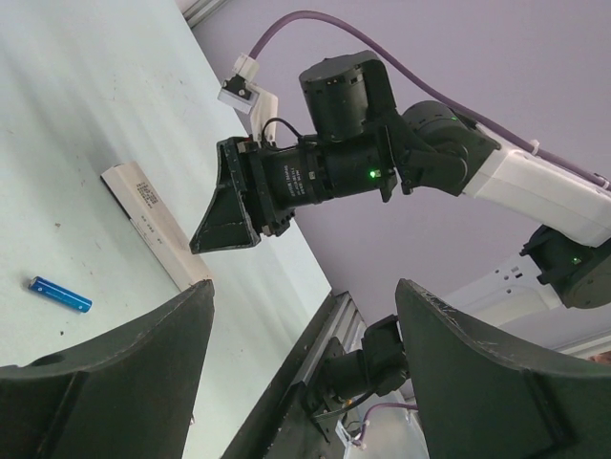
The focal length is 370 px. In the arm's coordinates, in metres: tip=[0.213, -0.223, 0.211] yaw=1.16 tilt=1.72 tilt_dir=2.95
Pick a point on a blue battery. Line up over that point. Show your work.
Blue battery: at (41, 286)
Spot straight below the gripper: (8, 429)
Offset right in the picture ≈ -0.038 m, after correcting for the viewing angle (in raw pixels, the point is right of the landing spot)
Offset up in the picture ≈ 0.083 m
Picture right, in the arm's axes = (cos(yaw), sin(yaw)) = (cos(1.16), sin(1.16)) = (0.399, 0.917)
Picture up, in the arm's axes = (-sin(yaw), cos(yaw)) = (-0.917, 0.399)
Move = offset right · picture right + offset up · picture up = -0.038 · (0.399, 0.917) + 0.083 · (-0.917, 0.399) = (-0.091, -0.002) m
Goal = tip + move = (0.213, -0.223) + (-0.091, -0.002) = (0.122, -0.225) m
Distance to move = √((-0.091)² + (-0.002)²) = 0.091 m
Lined up already (within 0.02 m)? 0.091 ≥ 0.02, so no
